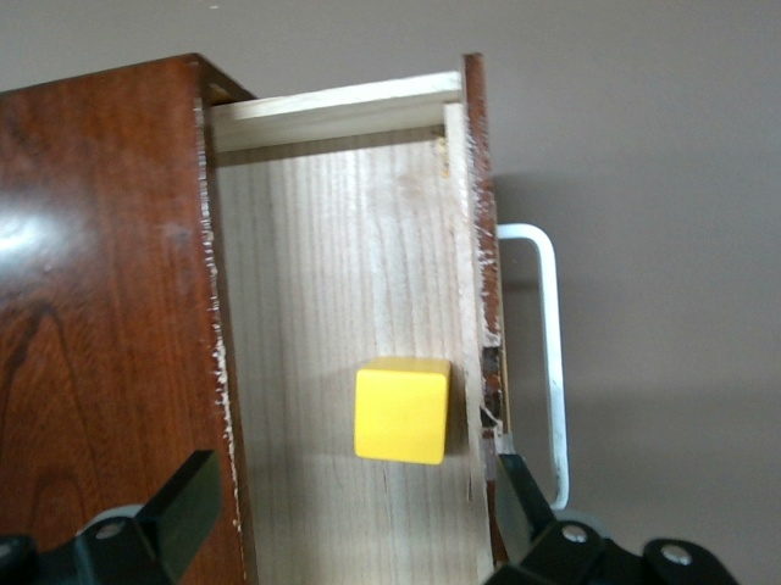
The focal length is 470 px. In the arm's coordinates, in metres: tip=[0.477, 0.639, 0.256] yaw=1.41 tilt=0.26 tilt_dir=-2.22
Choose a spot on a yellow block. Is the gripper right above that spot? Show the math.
Yellow block: pixel (402, 408)
Spot straight below the gripper: (410, 405)
Error right in the image ~ -0.005 m
Error up in the image ~ -0.002 m
Image right, in the arm's axes = (cos(yaw), sin(yaw)) = (cos(1.41), sin(1.41)) = (0.160, 0.987)
Image up, in the arm's axes = (-sin(yaw), cos(yaw)) = (-0.987, 0.160)
Move = error right * image right + error up * image up = -0.005 * (0.160, 0.987) + (-0.002) * (-0.987, 0.160) = (0.001, -0.005) m
Target = tip + move = (0.477, 0.639) + (0.001, -0.005) = (0.478, 0.634) m
Length of the move = sqrt(0.001**2 + (-0.005)**2) = 0.005 m
Lined up (within 0.02 m)? 0.005 < 0.02, so yes
